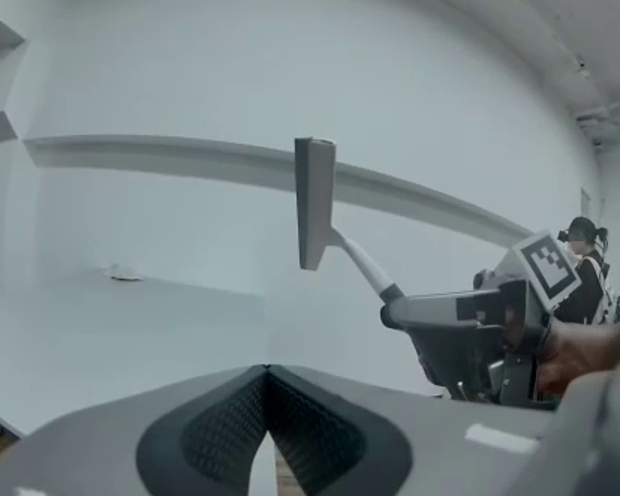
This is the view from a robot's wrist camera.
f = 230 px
**Question:** the camera and the spot at pixel (x=244, y=189) less than 60 inches apart? Answer yes or no.
**Answer:** Yes

**Question:** Tell me the distance from the viewpoint to the spot at pixel (x=384, y=253). Report lengths in inches.
**Answer:** 52.7 inches

**Question:** Depth estimate for the spot at pixel (x=393, y=321), please. Report lengths in inches.
**Answer:** 7.8 inches

**Question:** The spot at pixel (x=174, y=114) is how far from the camera, in inches?
**Answer:** 34.9 inches

**Question:** How far are the spot at pixel (x=393, y=321) and the spot at pixel (x=409, y=203) from each other, in inches?
**Answer:** 51.8 inches

**Question:** In this picture, how far from the camera is the spot at pixel (x=409, y=203), in inches?
**Answer:** 53.3 inches

**Question:** How far apart, point to point, are the spot at pixel (x=384, y=253) and the spot at pixel (x=244, y=189), in inches?
**Answer:** 34.1 inches

**Question:** What distance separates the spot at pixel (x=99, y=227) from the camera, in inches?
**Answer:** 37.4 inches

